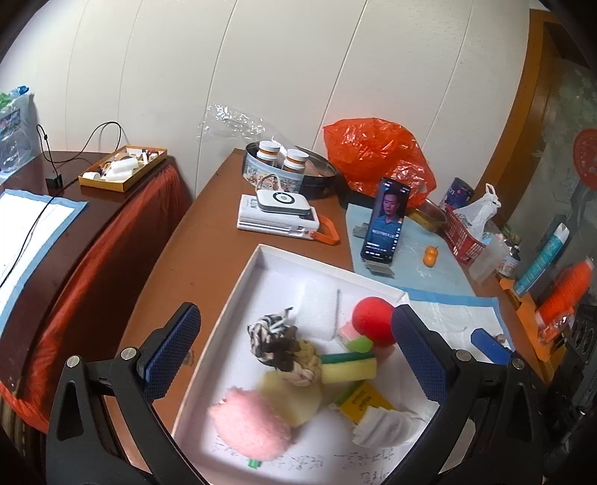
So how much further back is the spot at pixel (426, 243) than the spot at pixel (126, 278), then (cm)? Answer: 14.2 cm.
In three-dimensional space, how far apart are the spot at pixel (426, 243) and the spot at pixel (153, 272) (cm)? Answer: 67.0 cm.
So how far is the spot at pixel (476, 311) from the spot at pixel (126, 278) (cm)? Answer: 87.7 cm.
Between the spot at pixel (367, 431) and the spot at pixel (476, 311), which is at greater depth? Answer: The spot at pixel (476, 311).
